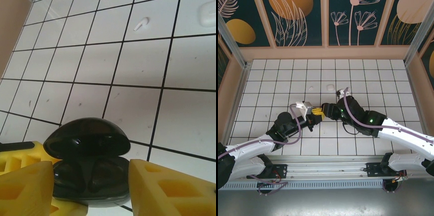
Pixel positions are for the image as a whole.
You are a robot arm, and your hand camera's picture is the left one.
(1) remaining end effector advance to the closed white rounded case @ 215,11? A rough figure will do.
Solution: 28 cm
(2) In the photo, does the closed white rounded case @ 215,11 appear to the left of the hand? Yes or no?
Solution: no
